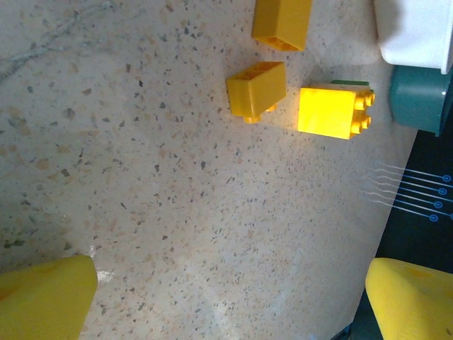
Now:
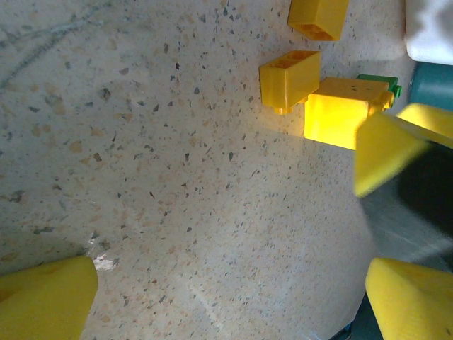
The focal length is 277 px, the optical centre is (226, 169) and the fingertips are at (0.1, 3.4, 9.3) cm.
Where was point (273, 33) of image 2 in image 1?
[238, 47]
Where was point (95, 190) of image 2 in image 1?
[64, 203]
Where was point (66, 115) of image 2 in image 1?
[31, 135]
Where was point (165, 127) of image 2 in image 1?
[133, 141]
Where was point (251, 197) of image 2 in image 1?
[228, 204]
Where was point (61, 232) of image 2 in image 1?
[33, 245]
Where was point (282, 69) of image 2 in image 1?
[246, 81]
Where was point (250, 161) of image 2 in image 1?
[224, 169]
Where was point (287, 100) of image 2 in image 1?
[253, 110]
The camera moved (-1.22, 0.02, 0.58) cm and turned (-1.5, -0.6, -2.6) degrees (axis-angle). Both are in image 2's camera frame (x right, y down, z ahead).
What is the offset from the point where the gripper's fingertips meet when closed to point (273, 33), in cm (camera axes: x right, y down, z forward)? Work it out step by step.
Match in image 1: (238, 47)
Lens distortion: small
Corrected for the turn = (238, 47) rotated by (1.5, 0.6, 2.6) degrees = (247, 39)
Parallax in x = 247 - 273 = -26 px
Pixels from centre = 247 - 226 = 21 px
Depth = (focal length · move right - pixels from centre · move ahead) / parallax = (277 · (-1.22) - 21 · 0.58) / (-26) = (-337.94 - 12.18) / (-26) = -350.12 / (-26) = 13.5 cm
Right of the camera = (x - centre x) · depth / focal length = (273 - 226) · 13.5 / 277 = 2.3 cm
Down from the camera = (y - centre y) · depth / focal length = (33 - 169) · 13.5 / 277 = -6.6 cm
Offset = (right, down, depth) - fingertips = (2.3, -6.6, 13.5) - (0.1, 3.4, 9.3) = (2.2, -10.0, 4.2) cm
Is that point where the fingertips would close? no
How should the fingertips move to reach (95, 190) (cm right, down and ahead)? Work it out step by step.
Match in image 1: (64, 203)
Lens distortion: small
Corrected for the turn = (64, 203) rotated by (1.5, 0.6, 2.6) degrees = (67, 188)
Parallax in x = 67 - 95 = -28 px
Pixels from centre = 67 - 226 = -159 px
Depth = (focal length · move right - pixels from centre · move ahead) / parallax = (277 · (-1.22) - (-159) · 0.58) / (-28) = (-337.94 - (-92.22)) / (-28) = -245.72 / (-28) = 8.8 cm
Right of the camera = (x - centre x) · depth / focal length = (95 - 226) · 8.8 / 277 = -4.2 cm
Down from the camera = (y - centre y) · depth / focal length = (190 - 169) · 8.8 / 277 = 0.7 cm
Offset = (right, down, depth) - fingertips = (-4.2, 0.7, 8.8) - (0.1, 3.4, 9.3) = (-4.3, -2.7, -0.5) cm
Is that point where the fingertips would close? no
